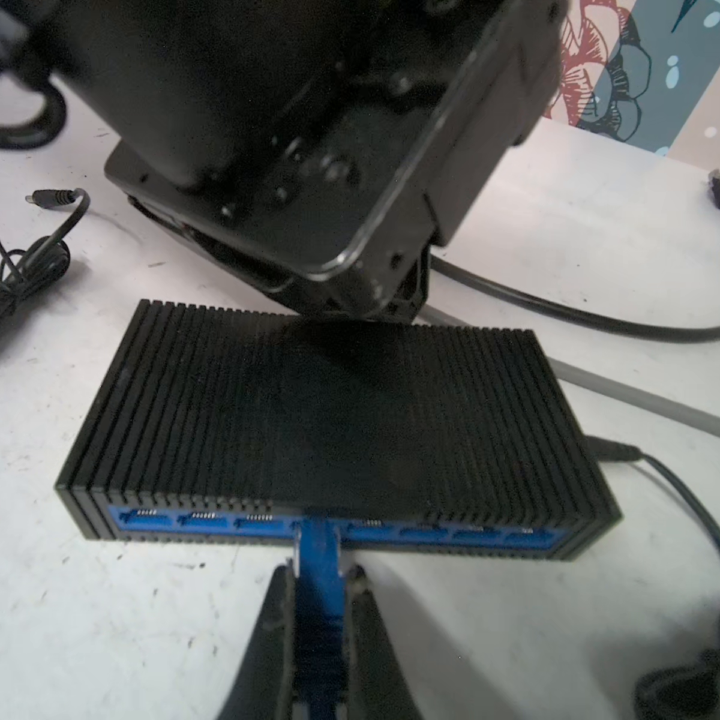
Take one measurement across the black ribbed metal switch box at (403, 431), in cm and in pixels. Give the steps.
Actual span ≈ 14.0 cm
Edge pixels: (85, 418), (590, 440)
Span in the image = √((590 - 85)² + (440 - 418)²) = 505 px
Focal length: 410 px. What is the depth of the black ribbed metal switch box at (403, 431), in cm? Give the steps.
Depth = focal length × actual span / span in the image = 410 × 14.0 / 505 = 11.4 cm
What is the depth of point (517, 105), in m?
0.067
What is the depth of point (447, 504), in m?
0.100
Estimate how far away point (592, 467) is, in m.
0.110
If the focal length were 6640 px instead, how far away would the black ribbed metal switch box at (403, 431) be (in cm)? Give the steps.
Depth = focal length × actual span / span in the image = 6640 × 14.0 / 505 = 184.1 cm
